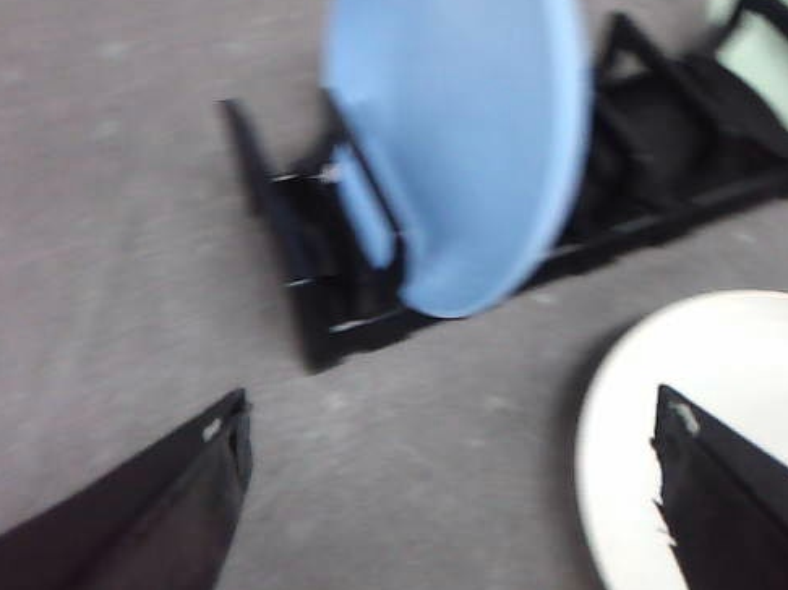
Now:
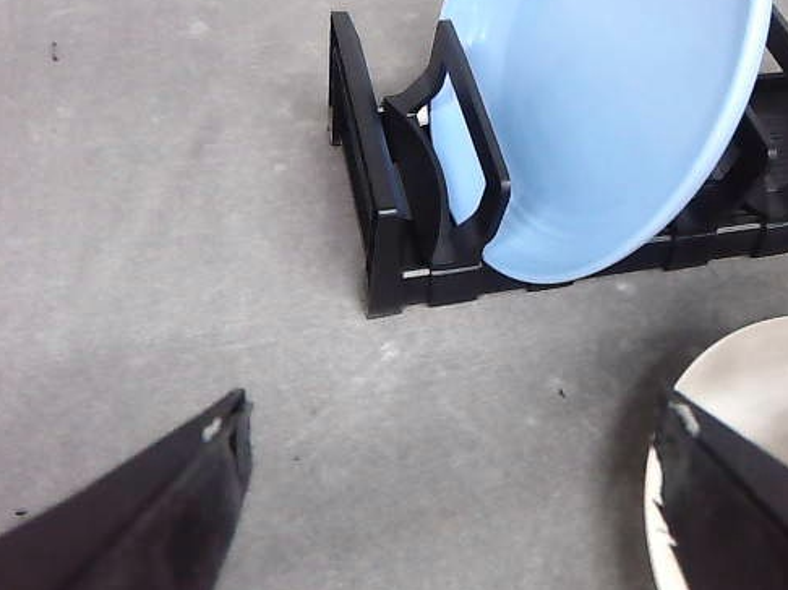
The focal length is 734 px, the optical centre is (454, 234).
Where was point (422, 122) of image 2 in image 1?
[326, 182]
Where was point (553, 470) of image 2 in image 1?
[501, 481]
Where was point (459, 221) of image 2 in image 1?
[376, 269]
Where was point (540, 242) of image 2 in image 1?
[452, 276]
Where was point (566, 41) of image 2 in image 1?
[442, 89]
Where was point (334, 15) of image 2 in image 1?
[226, 100]
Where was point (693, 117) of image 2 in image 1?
[548, 152]
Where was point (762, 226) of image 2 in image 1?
[655, 216]
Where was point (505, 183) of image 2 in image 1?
[402, 233]
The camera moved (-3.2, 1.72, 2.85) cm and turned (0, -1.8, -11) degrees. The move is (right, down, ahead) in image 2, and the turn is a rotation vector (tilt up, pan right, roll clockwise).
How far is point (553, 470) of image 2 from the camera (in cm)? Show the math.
Same point in image 1: (501, 481)
Lens distortion: small
With the camera's turn undone = (501, 481) rotated by (0, 1.8, 11) degrees = (476, 488)
Shift in x = 476 − 553 = -77 px
Pixels from centre = 476 − 454 = 22 px
Depth = (focal length × move right − pixels from centre × move ahead) / shift = (734 × (-3.2) − 22 × 2.85) / (-77) = (-2348.8 − 62.7) / (-77) = -2411.5 / (-77) = 31.3 cm
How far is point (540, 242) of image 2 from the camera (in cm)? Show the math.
Same point in image 1: (452, 276)
Lens distortion: small
With the camera's turn undone = (452, 276) rotated by (0, 1.8, 11) degrees = (467, 277)
Shift in x = 467 − 540 = -73 px
Pixels from centre = 467 − 454 = 13 px
Depth = (focal length × move right − pixels from centre × move ahead) / shift = (734 × (-3.2) − 13 × 2.85) / (-73) = (-2348.8 − 37.05) / (-73) = -2385.85 / (-73) = 32.7 cm
